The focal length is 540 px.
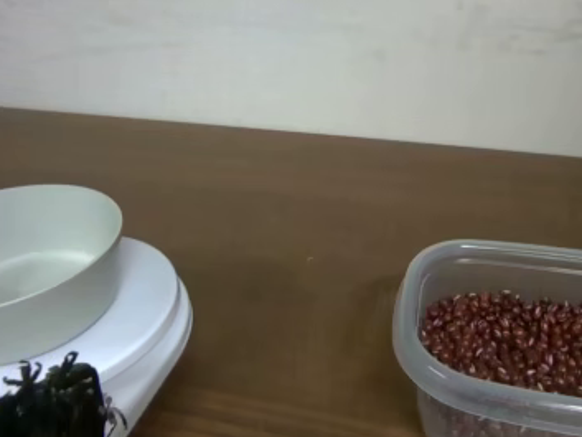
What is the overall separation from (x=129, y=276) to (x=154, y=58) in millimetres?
384

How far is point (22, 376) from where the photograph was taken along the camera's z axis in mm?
288

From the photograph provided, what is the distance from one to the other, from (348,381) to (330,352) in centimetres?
2.6

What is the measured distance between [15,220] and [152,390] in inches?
5.60

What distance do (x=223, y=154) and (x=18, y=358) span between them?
0.35 metres

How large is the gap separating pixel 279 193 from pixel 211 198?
62mm

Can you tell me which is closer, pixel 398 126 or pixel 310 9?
pixel 310 9

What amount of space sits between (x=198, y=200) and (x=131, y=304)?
0.651ft

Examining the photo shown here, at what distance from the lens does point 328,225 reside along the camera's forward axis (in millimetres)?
467

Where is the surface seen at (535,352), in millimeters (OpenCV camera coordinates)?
(129, 71, 269)

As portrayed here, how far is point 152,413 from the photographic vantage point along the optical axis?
309 millimetres

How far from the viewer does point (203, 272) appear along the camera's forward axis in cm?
41.6

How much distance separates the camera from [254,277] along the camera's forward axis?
1.335 feet

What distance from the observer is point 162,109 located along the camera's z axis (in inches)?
26.99

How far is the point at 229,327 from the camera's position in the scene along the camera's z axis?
0.36 meters

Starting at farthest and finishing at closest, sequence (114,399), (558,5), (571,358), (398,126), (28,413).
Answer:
(398,126)
(558,5)
(114,399)
(571,358)
(28,413)

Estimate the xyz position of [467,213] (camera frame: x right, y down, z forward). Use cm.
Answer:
(16.2, -0.4, 47.4)

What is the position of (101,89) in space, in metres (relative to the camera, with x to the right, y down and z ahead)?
(-0.230, -0.160, 0.695)

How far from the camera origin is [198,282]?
40.5 cm

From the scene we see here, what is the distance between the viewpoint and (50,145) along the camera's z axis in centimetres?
63.1

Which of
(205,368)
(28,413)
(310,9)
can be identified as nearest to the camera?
(28,413)

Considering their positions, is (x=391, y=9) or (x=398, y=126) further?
(x=398, y=126)

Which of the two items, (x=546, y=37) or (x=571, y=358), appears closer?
(x=571, y=358)
